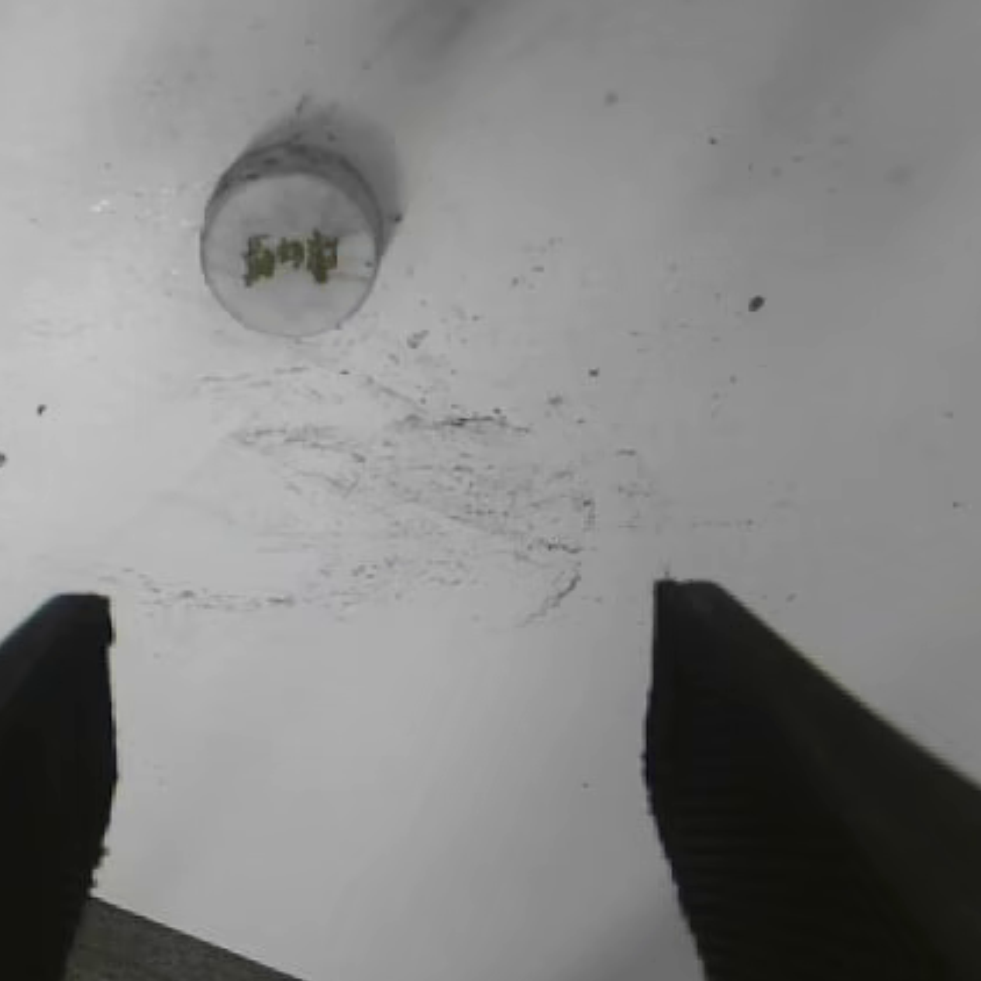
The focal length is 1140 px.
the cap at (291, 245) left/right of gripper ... left
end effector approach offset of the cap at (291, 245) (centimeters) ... 7.9
